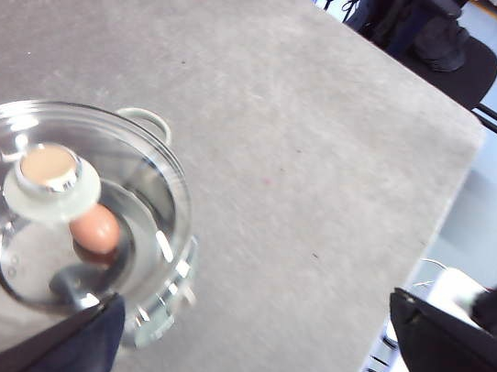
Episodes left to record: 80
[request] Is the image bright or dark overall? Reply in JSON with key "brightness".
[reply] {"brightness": "bright"}
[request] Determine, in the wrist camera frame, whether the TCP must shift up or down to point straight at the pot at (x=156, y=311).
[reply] Down from the camera's view.
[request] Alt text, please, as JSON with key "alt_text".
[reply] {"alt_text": "A pot with a clear lid and a brown egg-shaped object inside, on a grey tabletop."}
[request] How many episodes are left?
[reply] There are 80 episodes left to record.
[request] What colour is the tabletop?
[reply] The tabletop is grey.
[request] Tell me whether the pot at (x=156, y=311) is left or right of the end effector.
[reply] left
